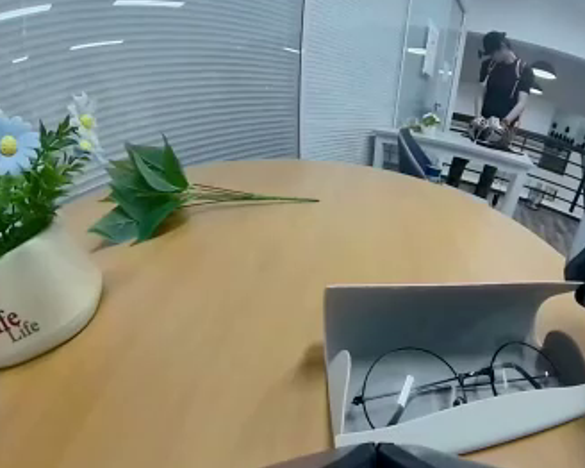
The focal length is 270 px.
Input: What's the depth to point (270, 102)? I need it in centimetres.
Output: 110.2 cm.
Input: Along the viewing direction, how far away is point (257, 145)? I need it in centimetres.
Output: It's 110.7 cm away.
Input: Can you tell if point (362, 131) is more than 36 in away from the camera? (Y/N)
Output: Y
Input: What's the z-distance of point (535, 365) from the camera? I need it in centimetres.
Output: Looks like 11.4 cm.
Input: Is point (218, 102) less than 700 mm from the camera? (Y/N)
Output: N
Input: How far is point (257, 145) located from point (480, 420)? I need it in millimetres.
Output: About 1132 mm.
